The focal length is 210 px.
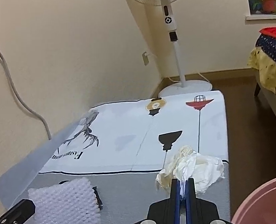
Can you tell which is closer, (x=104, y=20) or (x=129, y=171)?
(x=129, y=171)

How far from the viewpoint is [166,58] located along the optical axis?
159.5cm

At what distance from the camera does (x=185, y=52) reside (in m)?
1.523

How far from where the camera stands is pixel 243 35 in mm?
1334

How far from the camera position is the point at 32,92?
52.7 cm

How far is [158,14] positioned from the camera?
1.453 meters

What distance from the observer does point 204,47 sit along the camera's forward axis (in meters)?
1.466

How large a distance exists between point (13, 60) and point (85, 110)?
0.346m

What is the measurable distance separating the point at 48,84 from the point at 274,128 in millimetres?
1031

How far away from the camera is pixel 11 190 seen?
40.7 cm

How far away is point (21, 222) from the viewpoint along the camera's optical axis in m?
0.170

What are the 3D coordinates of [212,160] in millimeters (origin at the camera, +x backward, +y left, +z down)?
(-142, -54, 36)

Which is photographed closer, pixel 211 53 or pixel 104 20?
pixel 104 20

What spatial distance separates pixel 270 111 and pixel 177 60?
70.1 cm

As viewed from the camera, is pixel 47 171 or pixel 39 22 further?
pixel 39 22

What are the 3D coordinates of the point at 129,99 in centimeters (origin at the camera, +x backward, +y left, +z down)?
(-111.6, 4.8, -7.0)

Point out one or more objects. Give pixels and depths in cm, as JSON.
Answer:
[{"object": "crumpled white tissue", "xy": [196, 167], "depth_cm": 13.9}]

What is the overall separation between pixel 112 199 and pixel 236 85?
53.51 inches
